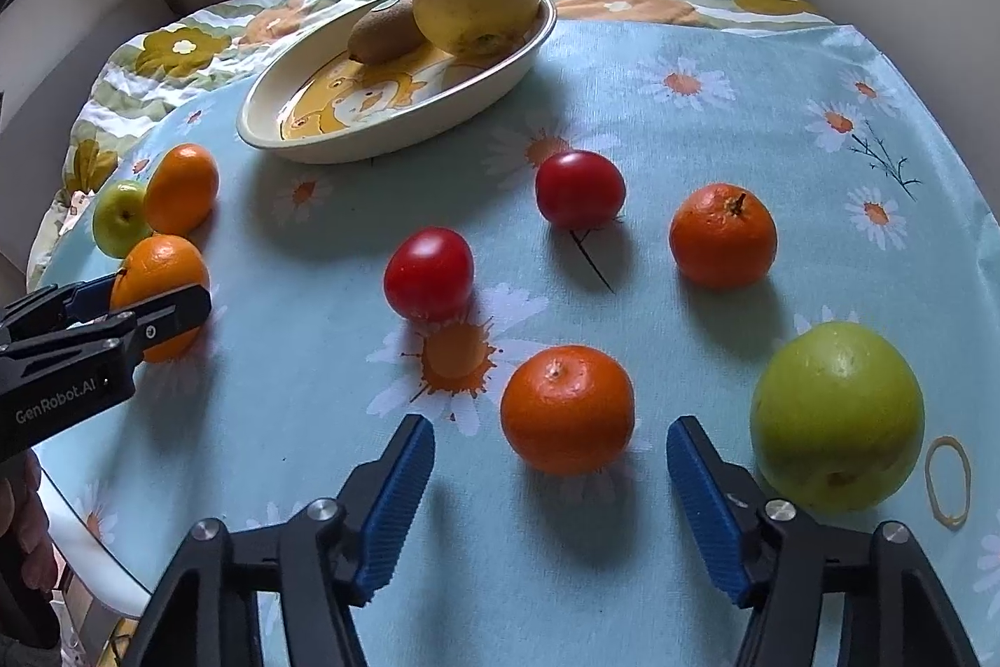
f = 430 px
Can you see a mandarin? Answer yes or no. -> Yes
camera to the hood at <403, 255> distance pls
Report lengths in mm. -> I don't see the hood anywhere in the frame.
